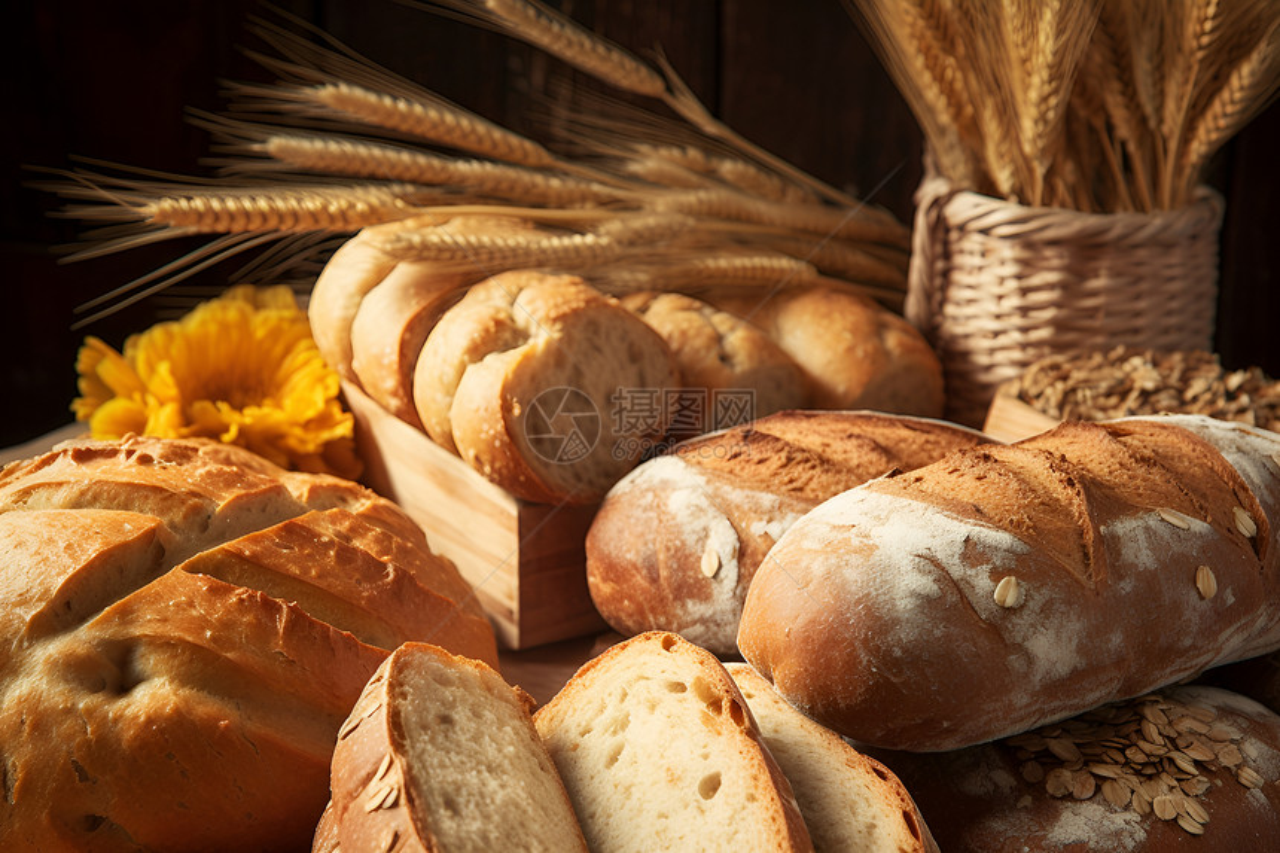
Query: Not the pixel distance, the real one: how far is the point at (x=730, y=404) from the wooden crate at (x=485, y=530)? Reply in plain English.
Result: roughly 118 mm
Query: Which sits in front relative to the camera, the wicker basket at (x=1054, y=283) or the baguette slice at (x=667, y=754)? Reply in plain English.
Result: the baguette slice
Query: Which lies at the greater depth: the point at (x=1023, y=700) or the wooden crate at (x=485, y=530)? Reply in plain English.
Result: I think the wooden crate at (x=485, y=530).
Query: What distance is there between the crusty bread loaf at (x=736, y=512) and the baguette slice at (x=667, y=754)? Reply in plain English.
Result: About 127 mm apart.
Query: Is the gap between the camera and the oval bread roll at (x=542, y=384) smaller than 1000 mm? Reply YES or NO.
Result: YES
